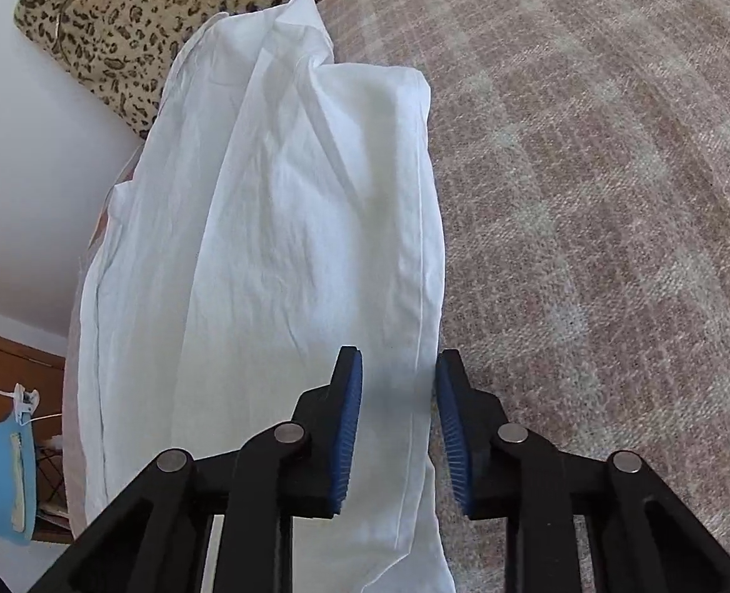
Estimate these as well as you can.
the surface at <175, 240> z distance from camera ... 31 cm.
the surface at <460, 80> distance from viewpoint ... 17 cm.
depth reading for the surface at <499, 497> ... 7 cm.
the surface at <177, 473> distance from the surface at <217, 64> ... 38 cm.
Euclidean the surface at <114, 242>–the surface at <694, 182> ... 52 cm.
